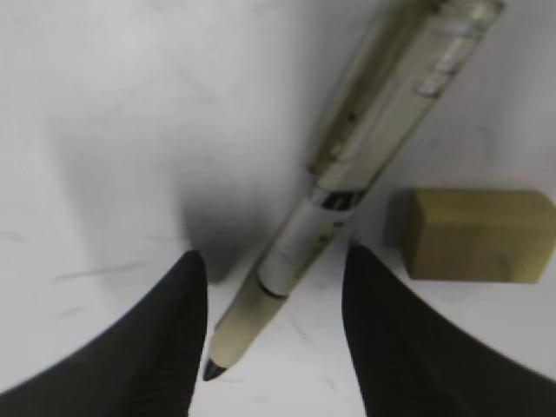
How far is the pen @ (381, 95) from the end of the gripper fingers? Distance is 60 mm.
